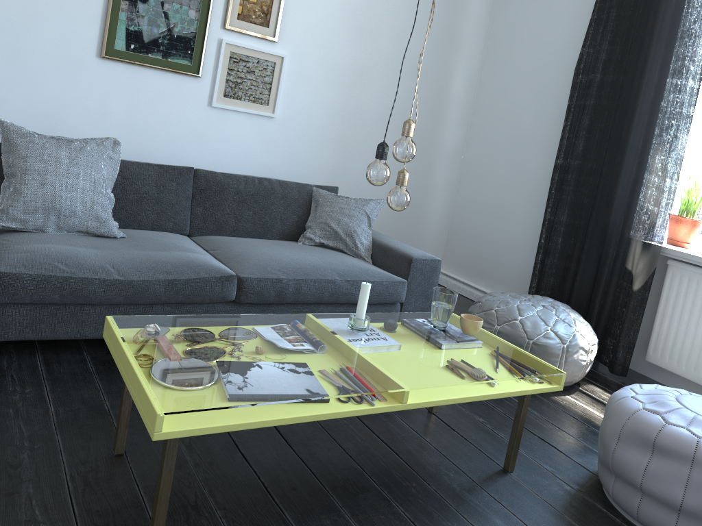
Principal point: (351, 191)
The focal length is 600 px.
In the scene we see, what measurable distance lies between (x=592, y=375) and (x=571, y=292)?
0.54 meters

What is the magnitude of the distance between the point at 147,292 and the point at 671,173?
2712 millimetres

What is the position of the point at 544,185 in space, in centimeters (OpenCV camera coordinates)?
(132, -4, 410)

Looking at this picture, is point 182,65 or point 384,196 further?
point 384,196

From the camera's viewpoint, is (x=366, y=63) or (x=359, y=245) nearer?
(x=359, y=245)

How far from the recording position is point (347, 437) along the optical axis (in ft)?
7.10

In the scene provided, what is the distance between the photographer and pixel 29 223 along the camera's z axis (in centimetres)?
260

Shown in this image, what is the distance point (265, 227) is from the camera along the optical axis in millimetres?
3486

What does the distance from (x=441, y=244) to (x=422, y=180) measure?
59 centimetres

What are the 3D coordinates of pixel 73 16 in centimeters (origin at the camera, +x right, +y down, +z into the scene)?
(-146, -92, 318)

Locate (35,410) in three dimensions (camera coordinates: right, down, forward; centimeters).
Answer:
(-102, 71, 196)

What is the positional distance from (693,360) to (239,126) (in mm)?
2887

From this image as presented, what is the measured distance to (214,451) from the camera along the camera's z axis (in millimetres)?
1921

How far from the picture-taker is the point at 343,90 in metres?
4.11

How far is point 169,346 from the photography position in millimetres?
10800

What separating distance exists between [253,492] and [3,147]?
6.19ft

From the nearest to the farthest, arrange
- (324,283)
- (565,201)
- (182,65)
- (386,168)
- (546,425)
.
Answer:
(386,168)
(546,425)
(324,283)
(182,65)
(565,201)

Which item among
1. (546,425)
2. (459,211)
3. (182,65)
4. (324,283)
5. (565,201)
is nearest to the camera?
(546,425)

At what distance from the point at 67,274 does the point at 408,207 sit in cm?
277

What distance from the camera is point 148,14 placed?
3.37m

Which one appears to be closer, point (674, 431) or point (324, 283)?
point (674, 431)

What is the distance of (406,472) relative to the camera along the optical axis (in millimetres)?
2007

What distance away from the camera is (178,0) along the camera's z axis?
3.44 meters
